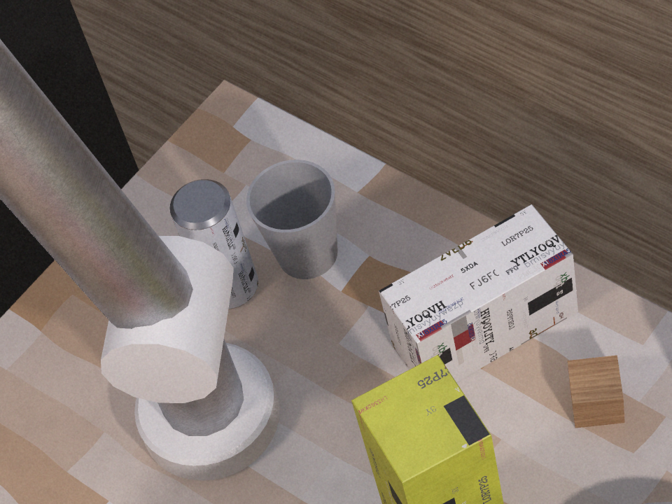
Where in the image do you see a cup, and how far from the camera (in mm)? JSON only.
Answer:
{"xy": [295, 207], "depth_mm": 1667}

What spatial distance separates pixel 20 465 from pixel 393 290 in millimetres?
364

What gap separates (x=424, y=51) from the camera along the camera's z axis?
2.78 meters

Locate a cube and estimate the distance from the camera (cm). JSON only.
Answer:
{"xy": [596, 391], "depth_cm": 150.4}

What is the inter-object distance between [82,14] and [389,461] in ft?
5.80

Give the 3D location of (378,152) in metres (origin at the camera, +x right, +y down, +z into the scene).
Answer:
(0.062, -0.145, 2.685)

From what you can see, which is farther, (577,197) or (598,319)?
(577,197)

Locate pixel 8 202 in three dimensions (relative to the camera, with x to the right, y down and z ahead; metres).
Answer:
(-0.230, -0.035, 1.288)

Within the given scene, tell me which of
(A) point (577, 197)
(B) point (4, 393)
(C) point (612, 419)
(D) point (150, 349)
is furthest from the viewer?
(A) point (577, 197)

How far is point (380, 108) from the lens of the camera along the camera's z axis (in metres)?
2.73

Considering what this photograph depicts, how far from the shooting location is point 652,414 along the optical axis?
1.53 m

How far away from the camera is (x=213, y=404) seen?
1513 millimetres

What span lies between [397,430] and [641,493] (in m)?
0.27

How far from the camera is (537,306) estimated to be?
1.55 meters

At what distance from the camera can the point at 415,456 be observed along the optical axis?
51.55 inches

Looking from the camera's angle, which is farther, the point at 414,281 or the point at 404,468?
the point at 414,281

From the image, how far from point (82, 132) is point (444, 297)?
2.244ft

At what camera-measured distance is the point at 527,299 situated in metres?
1.54

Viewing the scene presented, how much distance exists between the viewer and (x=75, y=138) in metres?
1.29
